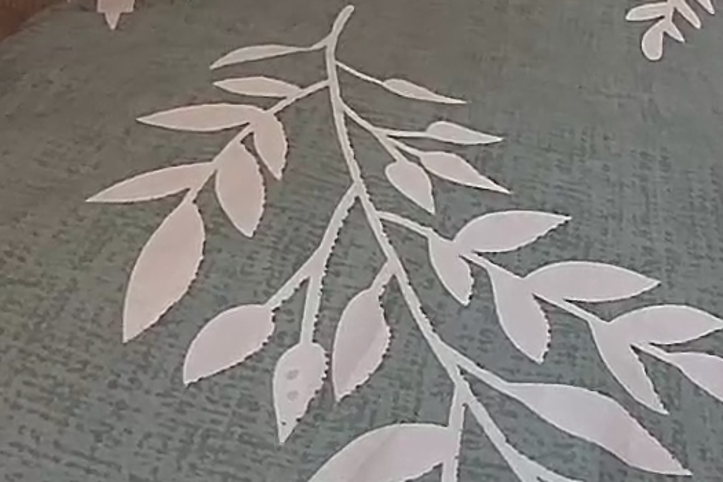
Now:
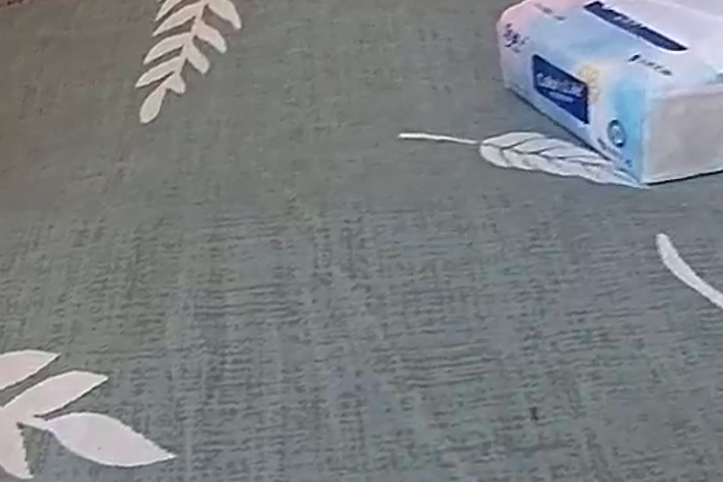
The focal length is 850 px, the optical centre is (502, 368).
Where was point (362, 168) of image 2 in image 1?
out of view
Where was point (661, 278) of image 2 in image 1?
out of view
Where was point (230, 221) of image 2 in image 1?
out of view
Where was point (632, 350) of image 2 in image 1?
out of view
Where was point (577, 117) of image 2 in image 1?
out of view
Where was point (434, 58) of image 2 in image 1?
out of view
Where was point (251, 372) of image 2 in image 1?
out of view
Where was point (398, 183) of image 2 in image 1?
out of view
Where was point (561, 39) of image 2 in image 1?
out of view
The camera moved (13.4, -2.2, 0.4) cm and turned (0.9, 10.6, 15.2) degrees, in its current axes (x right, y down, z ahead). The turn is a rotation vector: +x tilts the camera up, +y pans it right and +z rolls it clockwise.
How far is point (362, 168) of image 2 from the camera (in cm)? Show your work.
Same point in image 1: out of view, so can't triangulate
Depth ≈ 34.0 cm
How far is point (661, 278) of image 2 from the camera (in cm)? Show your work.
Same point in image 1: out of view, so can't triangulate
Depth ≈ 29.8 cm
